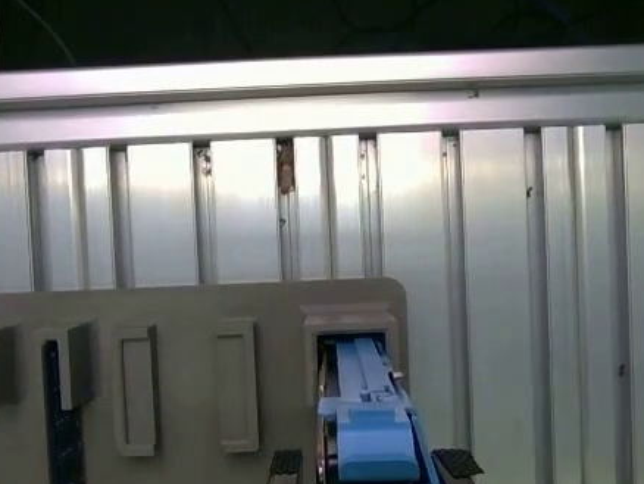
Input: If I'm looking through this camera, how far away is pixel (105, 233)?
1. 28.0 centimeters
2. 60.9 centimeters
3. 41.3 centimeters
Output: 1
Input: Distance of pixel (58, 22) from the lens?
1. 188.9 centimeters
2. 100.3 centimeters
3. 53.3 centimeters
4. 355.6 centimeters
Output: 2
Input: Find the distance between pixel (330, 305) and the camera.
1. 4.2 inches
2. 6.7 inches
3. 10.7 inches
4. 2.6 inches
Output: 3
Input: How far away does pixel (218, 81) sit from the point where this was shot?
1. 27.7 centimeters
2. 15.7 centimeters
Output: 1
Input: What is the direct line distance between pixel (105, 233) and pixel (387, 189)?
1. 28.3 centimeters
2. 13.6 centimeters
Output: 2
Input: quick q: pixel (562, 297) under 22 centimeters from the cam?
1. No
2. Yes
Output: 1
